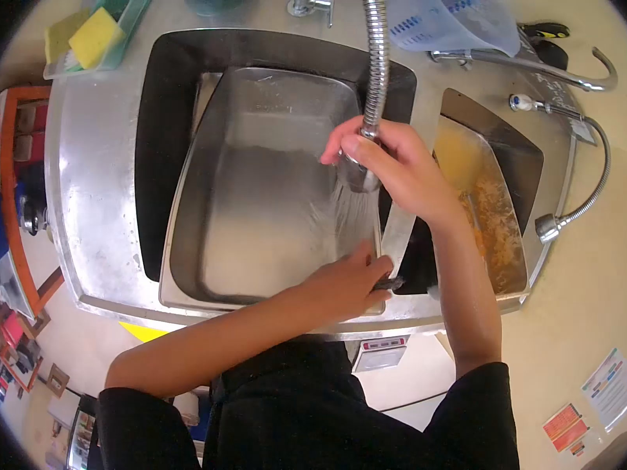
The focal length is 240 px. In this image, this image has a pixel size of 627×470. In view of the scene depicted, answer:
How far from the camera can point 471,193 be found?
0.694 metres

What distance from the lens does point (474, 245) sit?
0.721 feet

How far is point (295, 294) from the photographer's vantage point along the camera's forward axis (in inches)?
11.23

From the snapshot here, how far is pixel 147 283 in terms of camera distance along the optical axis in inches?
15.35

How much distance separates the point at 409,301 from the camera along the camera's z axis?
1.750ft

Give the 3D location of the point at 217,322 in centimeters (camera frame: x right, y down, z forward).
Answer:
(-11.0, 9.9, 24.7)

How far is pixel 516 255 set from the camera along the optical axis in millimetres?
514

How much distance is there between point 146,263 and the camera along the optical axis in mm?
378

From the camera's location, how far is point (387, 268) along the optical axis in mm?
328

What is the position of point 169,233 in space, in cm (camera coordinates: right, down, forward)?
(-20.4, -0.2, 29.9)

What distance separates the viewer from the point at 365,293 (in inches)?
11.99

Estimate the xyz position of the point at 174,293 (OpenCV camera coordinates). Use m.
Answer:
(-0.186, 0.077, 0.277)

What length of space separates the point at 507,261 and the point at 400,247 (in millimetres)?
415

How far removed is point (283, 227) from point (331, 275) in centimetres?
22.2
